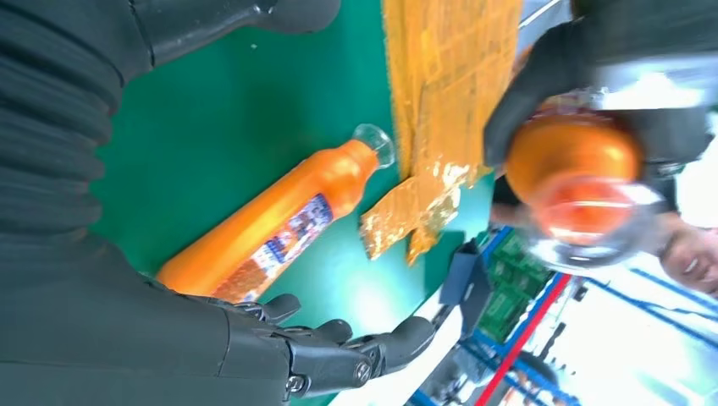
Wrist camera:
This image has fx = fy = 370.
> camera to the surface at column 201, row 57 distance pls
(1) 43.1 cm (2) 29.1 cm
2
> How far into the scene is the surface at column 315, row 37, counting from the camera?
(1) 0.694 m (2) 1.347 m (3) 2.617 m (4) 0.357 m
4
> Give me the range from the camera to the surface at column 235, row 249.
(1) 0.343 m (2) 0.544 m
1
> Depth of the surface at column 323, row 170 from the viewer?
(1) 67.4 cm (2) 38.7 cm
2
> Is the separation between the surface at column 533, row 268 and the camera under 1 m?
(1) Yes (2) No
2
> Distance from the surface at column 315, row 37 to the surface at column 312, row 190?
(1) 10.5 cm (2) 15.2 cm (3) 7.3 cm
2
